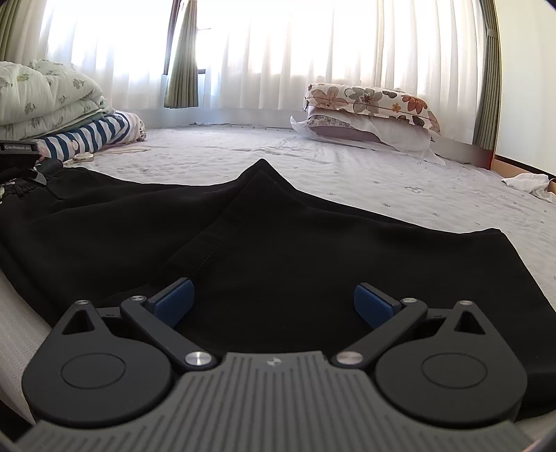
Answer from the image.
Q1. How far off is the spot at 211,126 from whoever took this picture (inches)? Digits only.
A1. 67.1

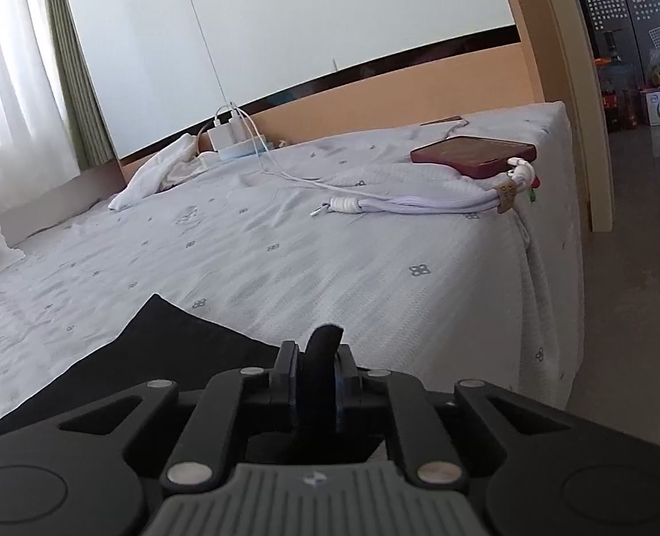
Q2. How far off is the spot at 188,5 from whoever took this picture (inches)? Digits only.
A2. 37.9

